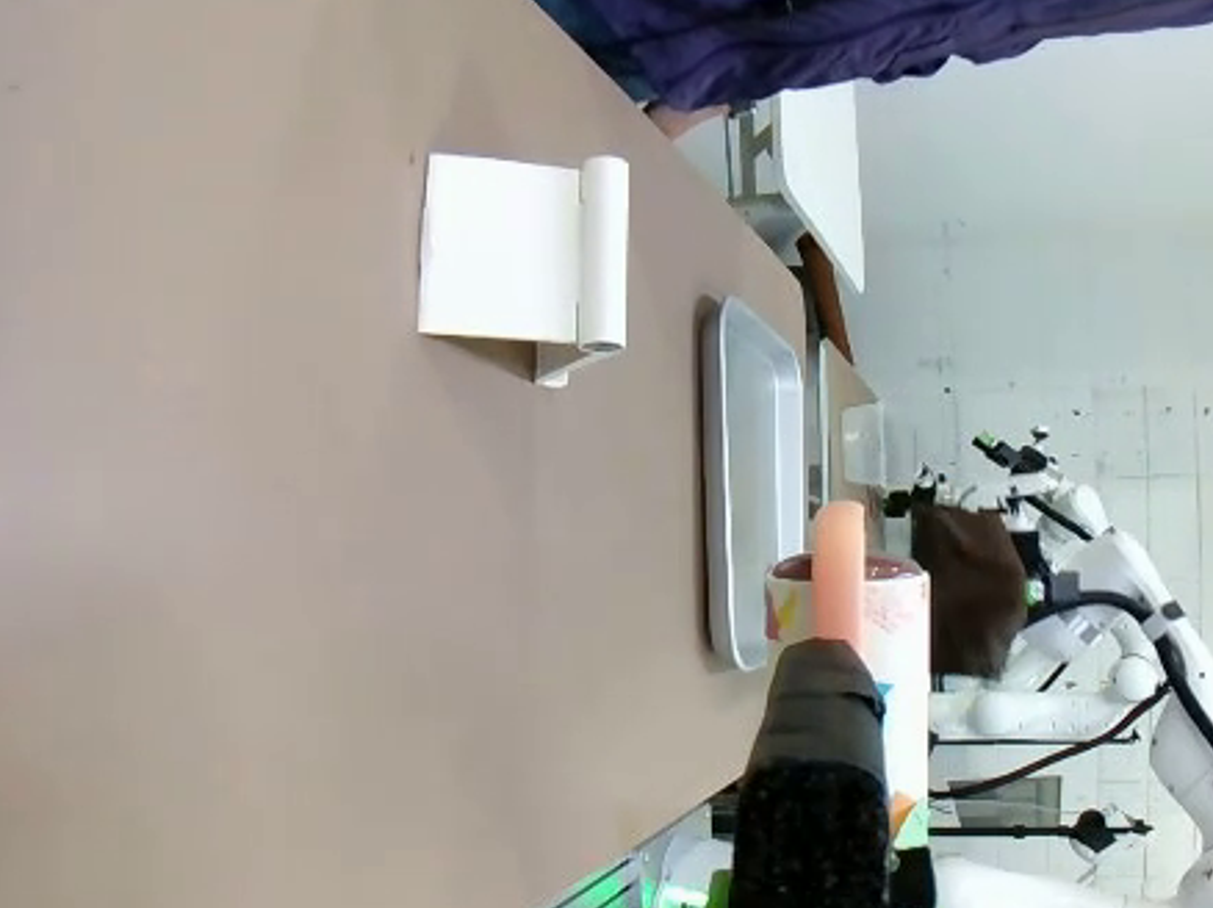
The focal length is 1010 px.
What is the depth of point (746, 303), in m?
1.060
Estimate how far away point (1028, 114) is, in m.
2.937
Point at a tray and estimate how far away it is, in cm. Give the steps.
Position in the image: (768, 460)
Edge pixels: (749, 308), (760, 664)
Span in the image = sqrt((760 - 749)^2 + (664 - 308)^2) = 356 px
Physical span ≈ 37.1 cm
Depth = focal length * physical span / span in the image = 1010 * 37.1 / 356 = 105.3 cm
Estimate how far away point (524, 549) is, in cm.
60.1
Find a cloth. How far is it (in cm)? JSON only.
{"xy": [729, 9], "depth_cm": 70.5}
